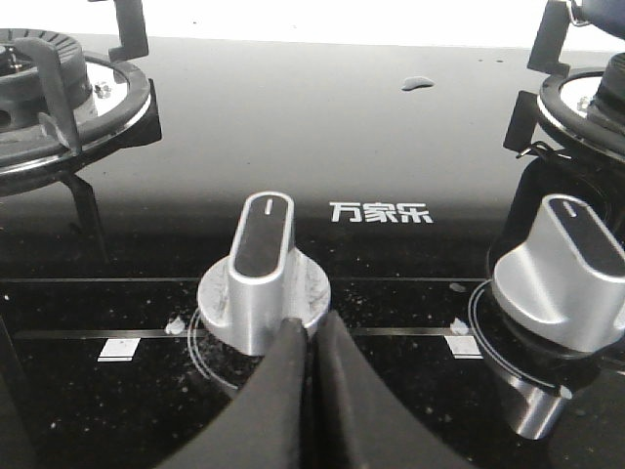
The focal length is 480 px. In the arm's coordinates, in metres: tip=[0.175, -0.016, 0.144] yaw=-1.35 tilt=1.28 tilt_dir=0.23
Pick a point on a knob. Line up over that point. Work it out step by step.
Knob: at (266, 283)
Going straight down, the gripper lands at: (307, 437)
Gap right in the image ≈ -0.012 m
Gap up in the image ≈ 0.018 m
Image right, in the arm's axes = (cos(yaw), sin(yaw)) = (cos(-1.35), sin(-1.35)) = (0.219, -0.976)
Image up, in the arm's axes = (-sin(yaw), cos(yaw)) = (0.976, 0.219)
Move = gap right × image right + gap up × image up = -0.012 × (0.219, -0.976) + 0.018 × (0.976, 0.219) = (0.015, 0.016) m
New position = tip + move = (0.175, -0.016) + (0.015, 0.016) = (0.190, 0.000) m
Distance to move = √(0.015² + 0.016²) = 0.022 m
Lined up before the move (within 0.02 m)? 0.022 ≥ 0.02, so no
